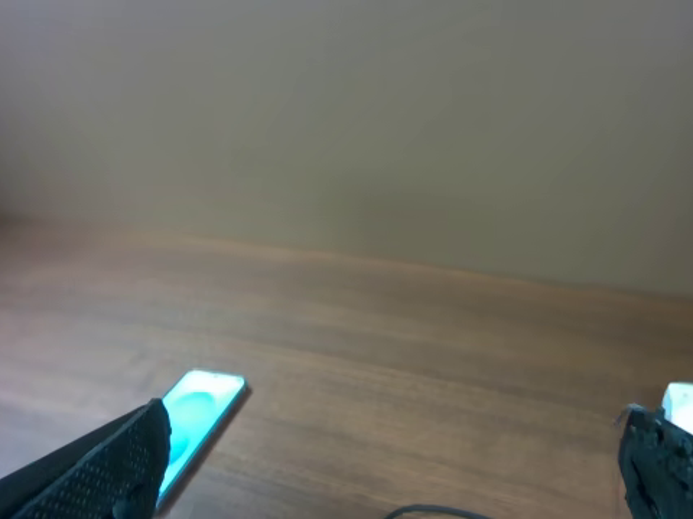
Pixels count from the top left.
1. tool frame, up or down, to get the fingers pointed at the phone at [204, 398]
down
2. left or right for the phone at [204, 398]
left
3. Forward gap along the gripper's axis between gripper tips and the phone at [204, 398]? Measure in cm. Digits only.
27.0
